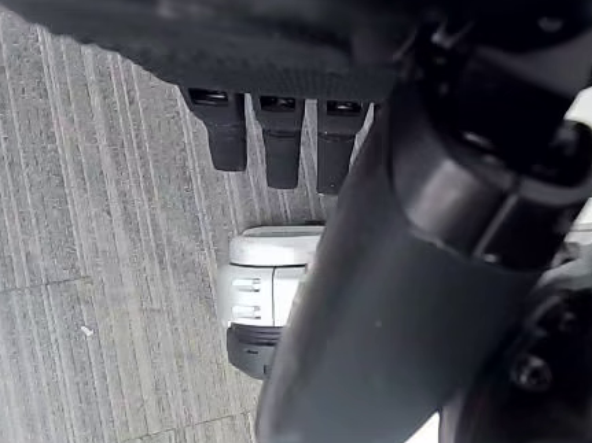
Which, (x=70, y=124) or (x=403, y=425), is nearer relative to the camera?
(x=403, y=425)

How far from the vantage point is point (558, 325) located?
6.4 cm

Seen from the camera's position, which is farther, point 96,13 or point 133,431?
point 133,431

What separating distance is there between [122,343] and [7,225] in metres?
0.228

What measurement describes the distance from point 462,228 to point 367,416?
0.042 metres

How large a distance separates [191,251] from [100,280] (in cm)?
12.8

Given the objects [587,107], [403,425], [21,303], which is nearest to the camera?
[403,425]

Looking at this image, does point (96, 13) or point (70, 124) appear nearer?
point (96, 13)

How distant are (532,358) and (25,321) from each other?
70.5 centimetres

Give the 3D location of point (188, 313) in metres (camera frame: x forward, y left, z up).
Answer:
(0.639, 0.154, -0.134)

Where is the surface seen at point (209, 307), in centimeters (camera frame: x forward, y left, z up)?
(64.1, 12.6, -12.7)

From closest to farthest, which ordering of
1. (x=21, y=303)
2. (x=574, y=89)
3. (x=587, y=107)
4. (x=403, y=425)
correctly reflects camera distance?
(x=574, y=89) → (x=403, y=425) → (x=587, y=107) → (x=21, y=303)

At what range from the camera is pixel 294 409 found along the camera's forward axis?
0.079 m

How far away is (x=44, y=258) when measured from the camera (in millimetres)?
632

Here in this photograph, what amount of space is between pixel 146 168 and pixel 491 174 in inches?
25.44

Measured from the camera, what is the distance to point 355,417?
0.246 ft

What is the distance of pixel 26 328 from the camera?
0.628 metres

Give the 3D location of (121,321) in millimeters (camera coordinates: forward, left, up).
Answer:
(635, 245, -141)

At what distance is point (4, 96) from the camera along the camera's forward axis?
2.081ft

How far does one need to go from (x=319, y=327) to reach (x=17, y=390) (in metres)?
0.706

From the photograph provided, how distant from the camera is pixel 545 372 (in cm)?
6.2

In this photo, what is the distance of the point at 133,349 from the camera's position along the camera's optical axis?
63.4cm

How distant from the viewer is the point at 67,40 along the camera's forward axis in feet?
2.089
